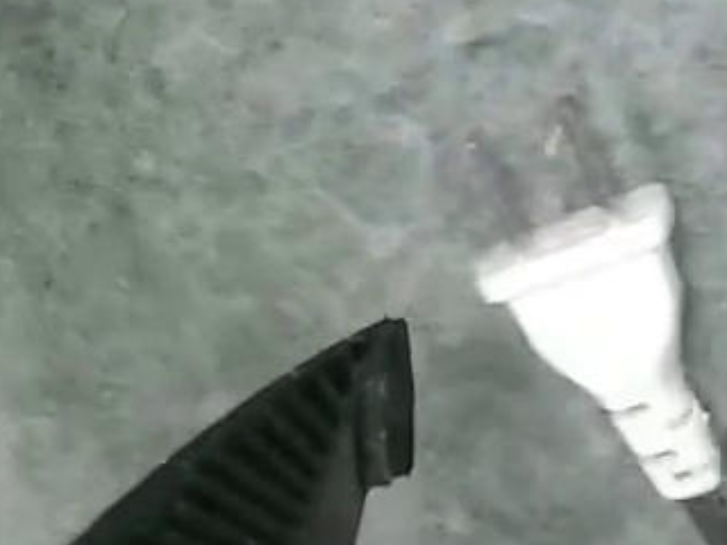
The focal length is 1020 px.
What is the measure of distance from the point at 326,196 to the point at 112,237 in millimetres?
35

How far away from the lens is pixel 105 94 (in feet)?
0.482

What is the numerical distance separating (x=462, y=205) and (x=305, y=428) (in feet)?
0.131

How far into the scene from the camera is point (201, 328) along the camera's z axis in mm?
159

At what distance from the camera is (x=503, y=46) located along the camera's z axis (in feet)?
0.410

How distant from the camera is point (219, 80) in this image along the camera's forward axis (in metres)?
0.140

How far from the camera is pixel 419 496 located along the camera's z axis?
159 mm

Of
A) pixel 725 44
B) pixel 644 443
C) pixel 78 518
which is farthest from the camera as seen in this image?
pixel 78 518

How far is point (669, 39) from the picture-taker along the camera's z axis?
11.8cm

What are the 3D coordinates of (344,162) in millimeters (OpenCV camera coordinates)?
(-3, -15, 139)

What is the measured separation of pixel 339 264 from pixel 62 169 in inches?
1.71

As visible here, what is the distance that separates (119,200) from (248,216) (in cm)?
2.0

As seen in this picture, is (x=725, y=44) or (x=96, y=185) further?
(x=96, y=185)

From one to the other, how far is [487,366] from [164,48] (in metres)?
0.063

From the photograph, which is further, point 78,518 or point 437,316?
point 78,518

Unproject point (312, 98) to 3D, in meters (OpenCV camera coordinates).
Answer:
(-0.007, -0.023, 0.137)

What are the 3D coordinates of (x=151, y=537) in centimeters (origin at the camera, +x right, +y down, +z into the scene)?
(-1.8, 2.3, 9.6)

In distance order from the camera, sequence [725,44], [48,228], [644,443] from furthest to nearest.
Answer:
1. [48,228]
2. [644,443]
3. [725,44]

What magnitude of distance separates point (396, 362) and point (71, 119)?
61 mm

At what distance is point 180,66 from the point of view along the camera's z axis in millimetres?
141

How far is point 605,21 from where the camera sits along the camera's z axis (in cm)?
12.0

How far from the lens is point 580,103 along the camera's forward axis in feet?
0.410

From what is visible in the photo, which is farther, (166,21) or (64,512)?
(64,512)
